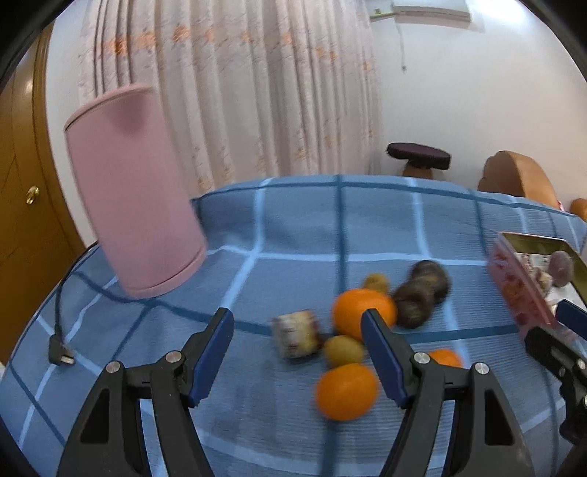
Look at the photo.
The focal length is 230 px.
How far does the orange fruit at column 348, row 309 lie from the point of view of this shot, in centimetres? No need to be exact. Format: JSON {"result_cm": 15}
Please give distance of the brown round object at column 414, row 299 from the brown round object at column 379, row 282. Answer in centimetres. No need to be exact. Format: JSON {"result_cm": 4}
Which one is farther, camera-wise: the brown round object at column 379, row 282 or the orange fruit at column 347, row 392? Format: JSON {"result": "brown round object"}
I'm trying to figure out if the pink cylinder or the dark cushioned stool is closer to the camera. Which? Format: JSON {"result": "pink cylinder"}
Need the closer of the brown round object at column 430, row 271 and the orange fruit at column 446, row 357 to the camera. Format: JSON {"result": "orange fruit"}
